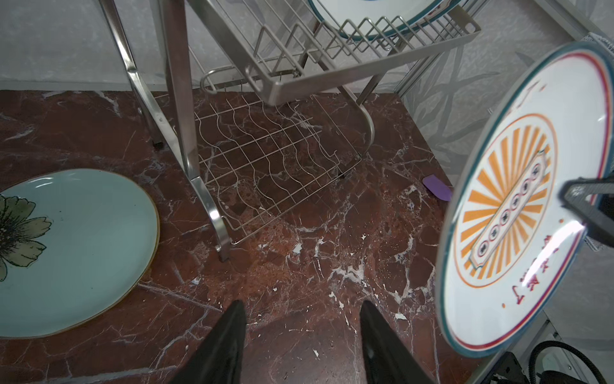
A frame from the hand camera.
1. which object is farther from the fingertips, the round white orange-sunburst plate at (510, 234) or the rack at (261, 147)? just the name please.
rack
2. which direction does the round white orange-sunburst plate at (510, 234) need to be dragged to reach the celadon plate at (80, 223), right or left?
left
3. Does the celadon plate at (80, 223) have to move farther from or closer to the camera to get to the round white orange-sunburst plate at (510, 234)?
closer
